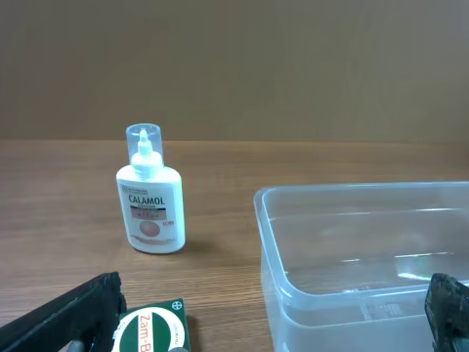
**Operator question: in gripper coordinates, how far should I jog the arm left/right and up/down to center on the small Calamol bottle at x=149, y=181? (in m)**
0.118m left and 0.061m down

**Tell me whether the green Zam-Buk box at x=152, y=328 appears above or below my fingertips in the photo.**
Below

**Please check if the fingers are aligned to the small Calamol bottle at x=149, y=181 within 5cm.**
No

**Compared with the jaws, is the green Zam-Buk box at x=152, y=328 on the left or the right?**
Left

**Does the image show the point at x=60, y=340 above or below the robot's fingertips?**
Below

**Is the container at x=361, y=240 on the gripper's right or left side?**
Right

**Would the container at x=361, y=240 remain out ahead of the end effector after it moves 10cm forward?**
Yes

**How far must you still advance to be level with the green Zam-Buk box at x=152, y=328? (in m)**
0.093m

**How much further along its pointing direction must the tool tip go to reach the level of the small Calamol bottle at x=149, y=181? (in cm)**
19.1cm

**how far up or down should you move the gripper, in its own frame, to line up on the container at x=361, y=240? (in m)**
0.143m down

